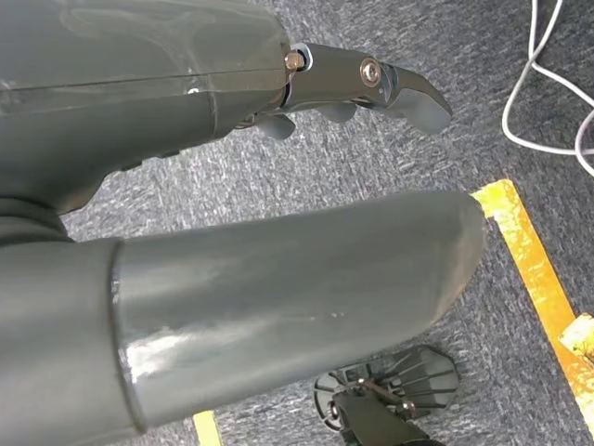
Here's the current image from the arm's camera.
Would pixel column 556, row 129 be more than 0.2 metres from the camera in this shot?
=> Yes
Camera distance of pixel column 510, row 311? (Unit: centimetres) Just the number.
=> 56
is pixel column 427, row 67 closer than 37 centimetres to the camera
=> No
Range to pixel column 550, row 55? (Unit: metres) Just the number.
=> 0.56
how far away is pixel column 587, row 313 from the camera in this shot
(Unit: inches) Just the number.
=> 20
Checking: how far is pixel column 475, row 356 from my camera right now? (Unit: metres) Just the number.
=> 0.57
